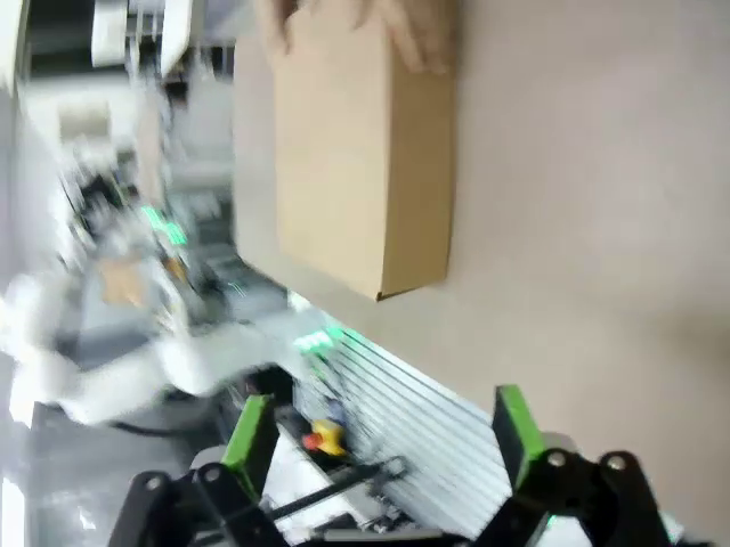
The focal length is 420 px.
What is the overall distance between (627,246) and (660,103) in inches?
5.04

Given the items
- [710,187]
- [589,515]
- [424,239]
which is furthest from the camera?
[424,239]

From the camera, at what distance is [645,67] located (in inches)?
9.78

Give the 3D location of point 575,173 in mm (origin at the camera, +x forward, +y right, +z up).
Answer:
(338, 199, 104)

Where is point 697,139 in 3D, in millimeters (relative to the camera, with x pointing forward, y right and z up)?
(227, 260, 113)

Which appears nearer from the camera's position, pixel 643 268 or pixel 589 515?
pixel 589 515

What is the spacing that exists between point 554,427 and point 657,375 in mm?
145

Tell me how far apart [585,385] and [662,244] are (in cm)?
16.3

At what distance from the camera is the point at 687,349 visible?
26.7 centimetres

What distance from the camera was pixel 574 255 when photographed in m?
0.359

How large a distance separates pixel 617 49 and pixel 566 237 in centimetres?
18.5

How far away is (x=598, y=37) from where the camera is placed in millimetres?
275

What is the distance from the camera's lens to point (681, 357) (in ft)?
0.893

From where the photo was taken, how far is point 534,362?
0.425 meters

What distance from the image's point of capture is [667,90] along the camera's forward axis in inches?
9.35

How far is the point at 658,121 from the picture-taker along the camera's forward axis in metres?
0.253

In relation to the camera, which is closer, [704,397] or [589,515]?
[589,515]

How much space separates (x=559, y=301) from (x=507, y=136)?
179 millimetres

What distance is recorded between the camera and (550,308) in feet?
1.299

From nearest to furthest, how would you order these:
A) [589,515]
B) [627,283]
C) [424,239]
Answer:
[589,515], [627,283], [424,239]

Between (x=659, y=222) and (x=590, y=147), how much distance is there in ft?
0.304

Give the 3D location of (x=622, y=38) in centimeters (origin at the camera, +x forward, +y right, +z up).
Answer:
(25.6, 22.3, 21.1)
